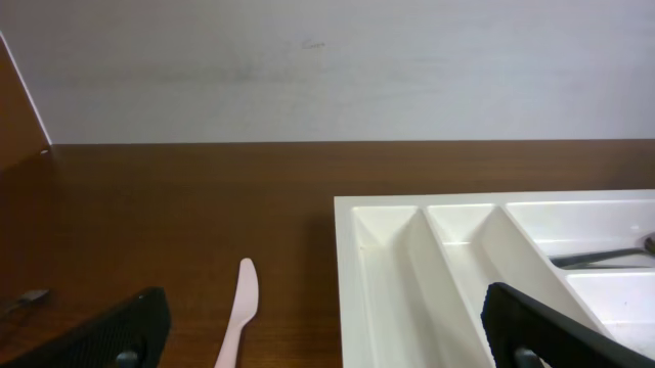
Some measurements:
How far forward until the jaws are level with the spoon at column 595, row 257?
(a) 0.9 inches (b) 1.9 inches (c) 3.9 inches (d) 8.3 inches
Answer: d
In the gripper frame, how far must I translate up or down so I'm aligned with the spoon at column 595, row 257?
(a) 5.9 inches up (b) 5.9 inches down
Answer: b
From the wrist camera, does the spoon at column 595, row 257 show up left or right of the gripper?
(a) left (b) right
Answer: b
